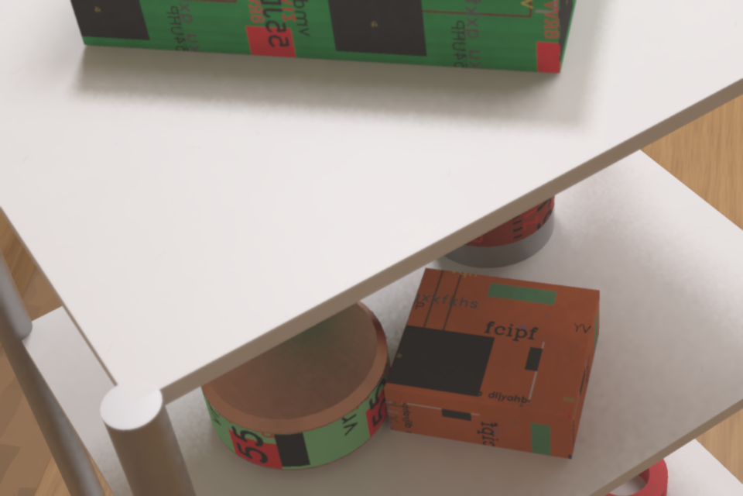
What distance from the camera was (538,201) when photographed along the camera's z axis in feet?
1.443

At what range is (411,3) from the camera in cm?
46.7

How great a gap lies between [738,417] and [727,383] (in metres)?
0.240

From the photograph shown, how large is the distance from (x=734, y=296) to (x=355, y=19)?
264mm

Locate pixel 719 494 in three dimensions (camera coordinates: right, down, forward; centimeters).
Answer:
(20.1, 14.2, 79.1)

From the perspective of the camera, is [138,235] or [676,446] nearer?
[138,235]

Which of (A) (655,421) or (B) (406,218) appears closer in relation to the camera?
(B) (406,218)

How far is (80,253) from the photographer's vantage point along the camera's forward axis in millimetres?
437

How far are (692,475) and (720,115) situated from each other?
337 millimetres

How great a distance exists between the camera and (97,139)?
0.477m

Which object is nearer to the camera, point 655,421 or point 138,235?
point 138,235

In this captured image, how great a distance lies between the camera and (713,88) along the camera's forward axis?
0.460 metres

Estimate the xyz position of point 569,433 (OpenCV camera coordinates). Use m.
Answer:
(0.083, 0.078, 0.577)

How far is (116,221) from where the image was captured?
1.463ft

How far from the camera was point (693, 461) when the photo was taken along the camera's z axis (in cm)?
80.9

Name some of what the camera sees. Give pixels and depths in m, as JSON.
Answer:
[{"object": "can", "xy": [306, 394], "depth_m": 0.586}]

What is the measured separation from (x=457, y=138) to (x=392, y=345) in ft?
0.683

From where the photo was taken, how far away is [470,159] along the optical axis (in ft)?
1.471
